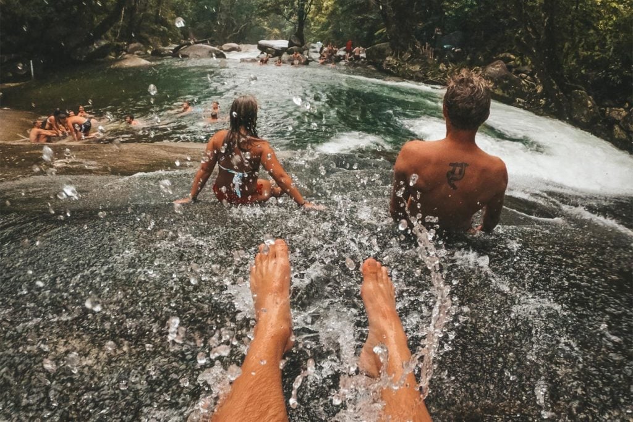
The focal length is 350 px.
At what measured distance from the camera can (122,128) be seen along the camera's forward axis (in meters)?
10.2

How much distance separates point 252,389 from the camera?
1484 millimetres

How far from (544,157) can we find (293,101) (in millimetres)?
8803

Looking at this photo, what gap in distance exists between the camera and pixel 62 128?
936cm

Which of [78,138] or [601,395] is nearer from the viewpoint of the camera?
[601,395]

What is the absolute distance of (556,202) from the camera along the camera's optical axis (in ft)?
16.3

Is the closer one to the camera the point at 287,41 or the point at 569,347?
the point at 569,347

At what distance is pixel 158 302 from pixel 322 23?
38.2 metres

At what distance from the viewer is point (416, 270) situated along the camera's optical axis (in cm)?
257

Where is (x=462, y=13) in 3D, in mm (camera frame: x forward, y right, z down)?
(19953, 8279, -11250)

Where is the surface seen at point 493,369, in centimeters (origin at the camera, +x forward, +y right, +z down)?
(180, 91, 82)

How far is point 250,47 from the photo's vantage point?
34.1 meters

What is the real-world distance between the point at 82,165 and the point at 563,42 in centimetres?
1639

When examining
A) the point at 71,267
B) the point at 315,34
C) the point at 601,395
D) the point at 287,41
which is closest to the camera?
the point at 601,395

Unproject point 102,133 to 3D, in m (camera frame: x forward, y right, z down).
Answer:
(9.84, -5.99, -2.17)

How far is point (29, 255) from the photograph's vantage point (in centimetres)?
261

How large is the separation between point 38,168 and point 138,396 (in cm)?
442

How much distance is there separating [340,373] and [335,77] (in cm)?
1871

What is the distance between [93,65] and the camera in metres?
22.4

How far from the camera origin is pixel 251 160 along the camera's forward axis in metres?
3.58

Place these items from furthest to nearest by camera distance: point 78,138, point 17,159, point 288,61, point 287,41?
point 287,41, point 288,61, point 78,138, point 17,159

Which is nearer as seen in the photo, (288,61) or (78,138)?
(78,138)

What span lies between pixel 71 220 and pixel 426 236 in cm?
314
